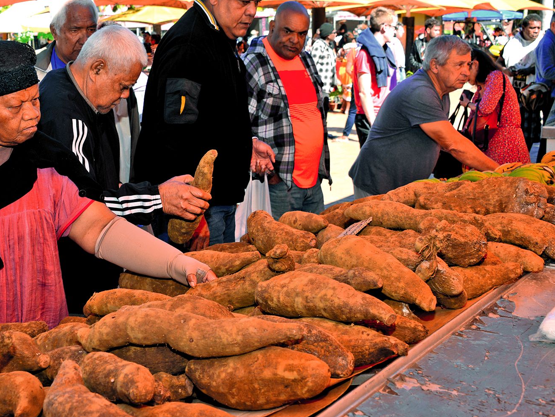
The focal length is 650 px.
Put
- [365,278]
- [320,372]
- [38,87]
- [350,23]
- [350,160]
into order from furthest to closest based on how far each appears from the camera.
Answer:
[350,23], [350,160], [38,87], [365,278], [320,372]

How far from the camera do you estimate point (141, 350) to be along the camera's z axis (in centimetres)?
155

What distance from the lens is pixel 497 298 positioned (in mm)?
2211

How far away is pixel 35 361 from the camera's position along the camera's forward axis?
4.85ft

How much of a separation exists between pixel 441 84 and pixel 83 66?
7.76 feet

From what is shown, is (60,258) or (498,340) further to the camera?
(60,258)

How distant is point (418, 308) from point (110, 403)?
42.0 inches

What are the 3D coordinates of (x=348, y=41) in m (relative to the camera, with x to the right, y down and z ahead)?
(1.89, -4.45, 17.57)

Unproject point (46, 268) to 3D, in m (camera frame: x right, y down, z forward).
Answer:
(-0.81, 0.21, 2.24)

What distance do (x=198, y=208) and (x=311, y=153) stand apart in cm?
195

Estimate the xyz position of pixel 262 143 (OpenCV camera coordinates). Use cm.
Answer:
(-9, -38, 380)

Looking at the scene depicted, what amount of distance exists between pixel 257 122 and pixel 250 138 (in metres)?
0.76

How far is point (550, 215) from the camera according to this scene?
297 centimetres

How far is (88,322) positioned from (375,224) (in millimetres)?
1214

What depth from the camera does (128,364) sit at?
135 centimetres

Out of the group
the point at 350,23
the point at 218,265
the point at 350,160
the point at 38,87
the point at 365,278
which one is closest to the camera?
the point at 365,278

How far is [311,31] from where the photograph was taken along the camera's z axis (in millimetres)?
17959

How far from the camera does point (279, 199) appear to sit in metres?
4.35

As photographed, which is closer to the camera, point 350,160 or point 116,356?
point 116,356

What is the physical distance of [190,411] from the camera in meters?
1.30

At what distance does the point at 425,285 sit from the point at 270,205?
2531mm

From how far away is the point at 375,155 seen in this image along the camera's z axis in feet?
14.3

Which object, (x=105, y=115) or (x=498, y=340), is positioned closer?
(x=498, y=340)
